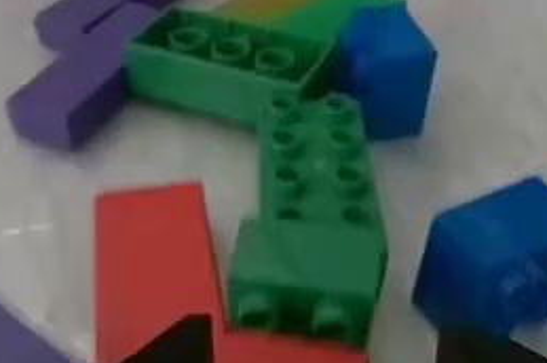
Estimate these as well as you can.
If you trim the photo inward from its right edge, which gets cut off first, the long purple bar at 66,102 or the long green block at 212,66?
The long green block
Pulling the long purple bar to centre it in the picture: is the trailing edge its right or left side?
Left
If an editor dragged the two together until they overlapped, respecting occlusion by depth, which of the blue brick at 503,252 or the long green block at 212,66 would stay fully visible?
The blue brick
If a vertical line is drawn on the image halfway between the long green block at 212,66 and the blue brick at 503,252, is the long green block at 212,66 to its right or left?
Left
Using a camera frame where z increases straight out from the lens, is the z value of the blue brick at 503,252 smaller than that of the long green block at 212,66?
Yes
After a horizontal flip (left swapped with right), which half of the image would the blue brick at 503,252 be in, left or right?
Left
